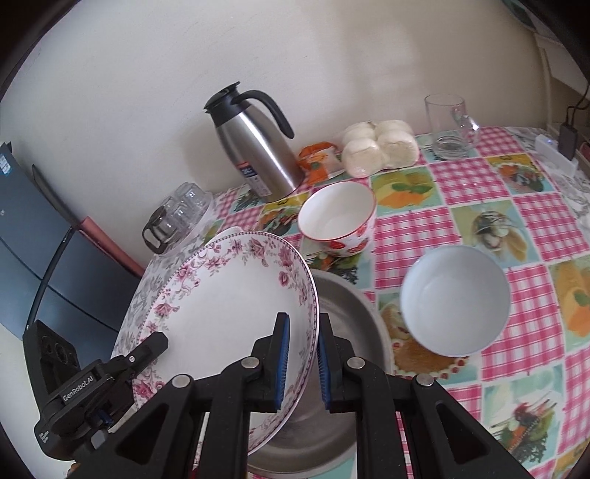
I want to know how far the spot at pixel <333, 390> is from the camera. Answer in centimetres. Return JSON.
Answer: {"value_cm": 6.5}
Please report the distance between the lens and the spot at pixel <422, 186>. Answer in centimetres. Return JSON.
Answer: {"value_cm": 32.6}
Say which is nearer to the lens: the spot at pixel <450, 162> or the spot at pixel <390, 115>. Return JSON.
Answer: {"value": "spot at pixel <450, 162>"}
I'm wondering how far the spot at pixel <450, 162> is from the spot at pixel <390, 115>. Answer in centimetres. Return JSON.
Answer: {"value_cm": 20.5}
